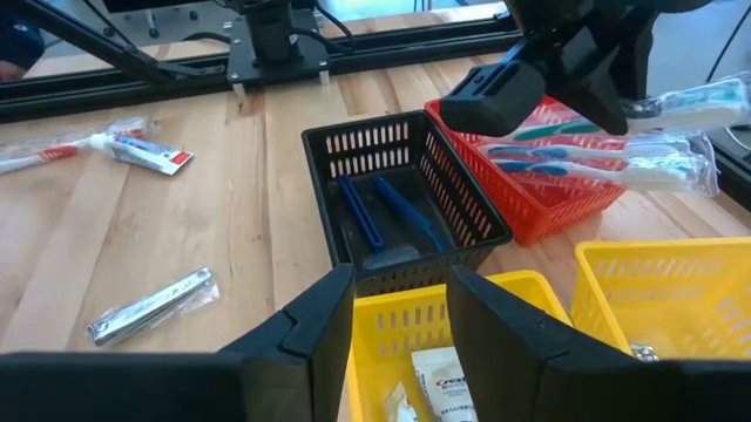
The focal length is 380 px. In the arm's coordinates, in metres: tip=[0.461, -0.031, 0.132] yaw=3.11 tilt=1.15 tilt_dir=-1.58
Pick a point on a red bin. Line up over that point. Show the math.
Red bin: at (552, 176)
Spot straight below the gripper: (405, 410)
Offset right in the image ≈ 0.121 m
Offset up in the image ≈ 0.160 m
Image right, in the arm's axes = (cos(yaw), sin(yaw)) = (cos(3.11), sin(3.11)) = (-1.000, 0.032)
Image up, in the arm's axes = (-sin(yaw), cos(yaw)) = (-0.032, -1.000)
Move = offset right × image right + offset up × image up = 0.121 × (-1.000, 0.032) + 0.160 × (-0.032, -1.000) = (-0.126, -0.156) m
New position = tip + move = (0.461, -0.031) + (-0.126, -0.156) = (0.335, -0.187) m
Distance to move = √((-0.126)² + (-0.156)²) = 0.201 m
Lined up already (within 0.02 m)? 0.201 ≥ 0.02, so no
